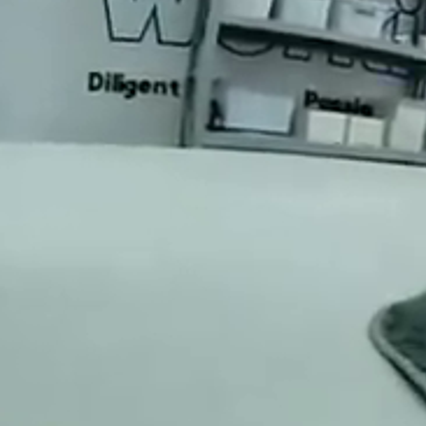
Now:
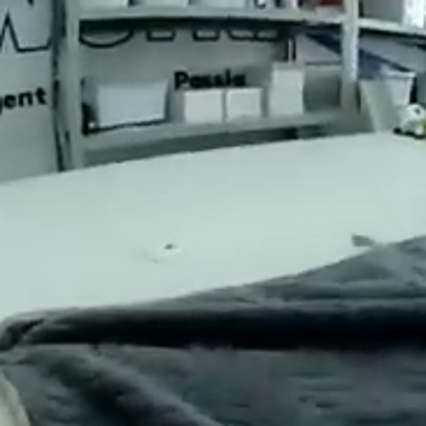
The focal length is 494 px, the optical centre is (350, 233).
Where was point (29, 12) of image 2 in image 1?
[175, 9]
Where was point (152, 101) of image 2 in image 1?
[279, 113]
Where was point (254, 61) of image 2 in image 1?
[384, 94]
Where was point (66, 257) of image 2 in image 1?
[147, 192]
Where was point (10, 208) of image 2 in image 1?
[117, 160]
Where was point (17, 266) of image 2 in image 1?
[106, 190]
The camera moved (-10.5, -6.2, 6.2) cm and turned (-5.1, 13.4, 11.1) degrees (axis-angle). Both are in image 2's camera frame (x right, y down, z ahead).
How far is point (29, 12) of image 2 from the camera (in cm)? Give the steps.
Match in image 1: (175, 9)
Lens distortion: too large to triangulate
Depth ≈ 194.5 cm
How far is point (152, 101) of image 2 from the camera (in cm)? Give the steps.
Match in image 1: (279, 113)
Lens distortion: too large to triangulate
Depth ≈ 226.7 cm
